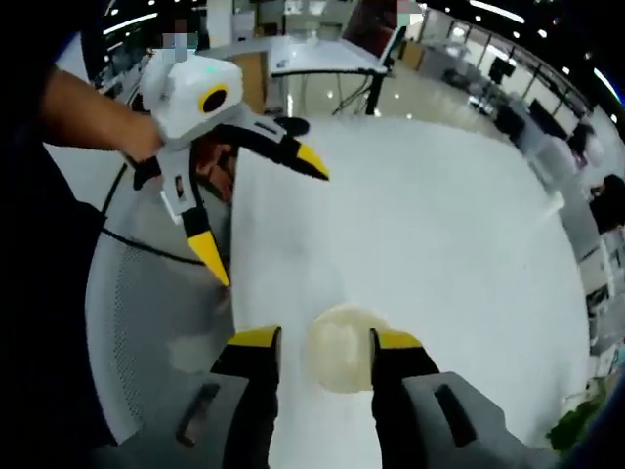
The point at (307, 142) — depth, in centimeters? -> 41.2 centimeters
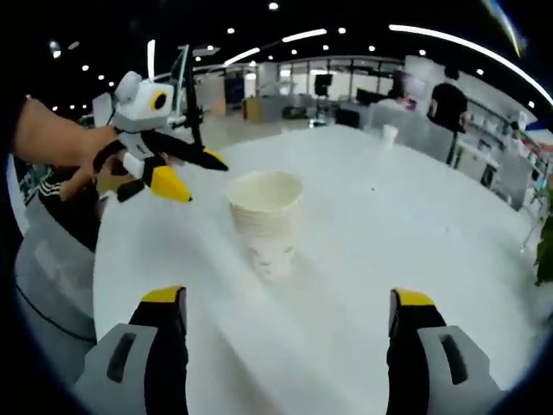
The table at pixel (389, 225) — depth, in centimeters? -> 28.8 centimeters
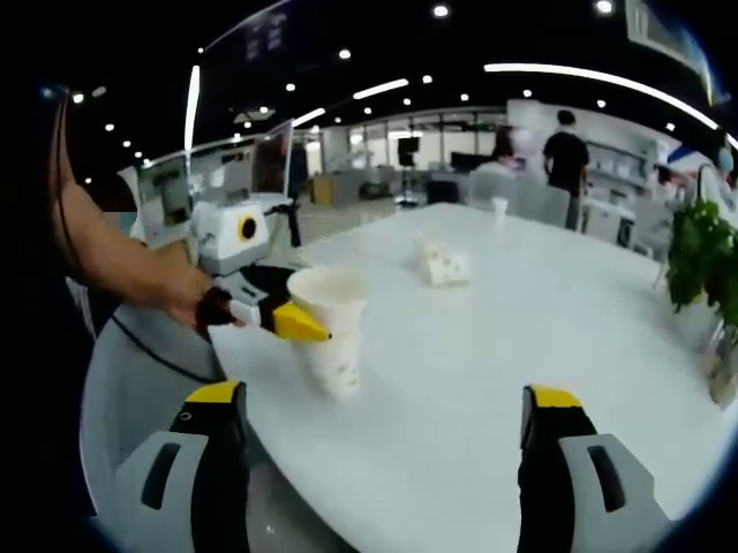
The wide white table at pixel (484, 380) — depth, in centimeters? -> 26.3 centimeters
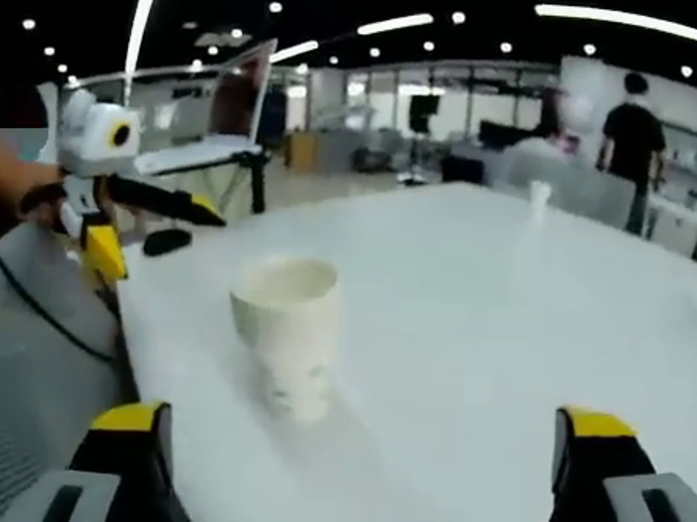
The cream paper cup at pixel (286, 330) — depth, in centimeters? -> 18.7 centimeters
